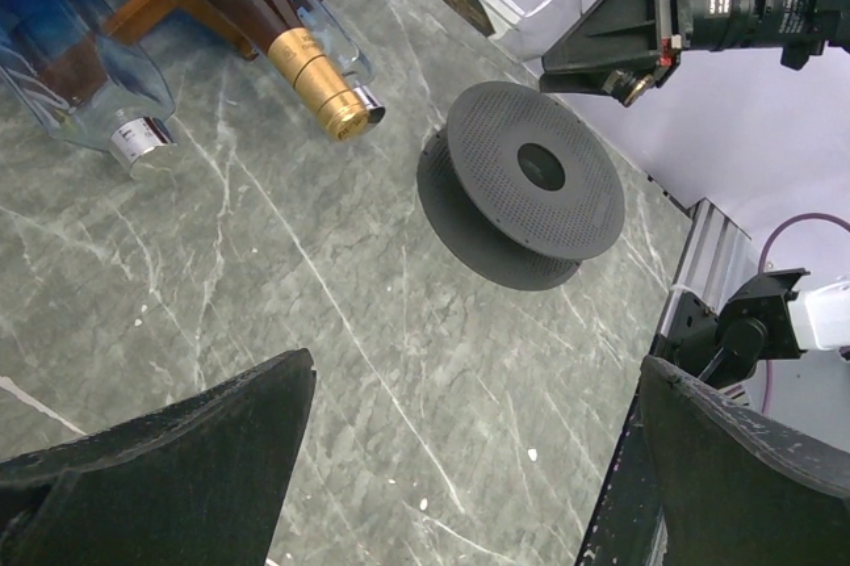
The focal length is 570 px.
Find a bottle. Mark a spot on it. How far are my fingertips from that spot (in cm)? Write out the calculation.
Where the fingertips would meet: at (474, 367), depth: about 14.9 cm
Bottle: at (87, 80), depth: about 32.7 cm
Forward = object depth - fingertip depth = 32.7 - 14.9 = 17.8 cm
Right of the fingertips: about -23.4 cm
Down from the fingertips: about -14.6 cm
Straight-line distance = sqrt(forward^2 + right^2 + down^2) = sqrt(17.8^2 + (-23.4)^2 + (-14.6)^2) = 32.8 cm
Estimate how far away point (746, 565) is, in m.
0.09
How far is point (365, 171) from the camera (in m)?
0.51
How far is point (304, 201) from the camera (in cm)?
46.4
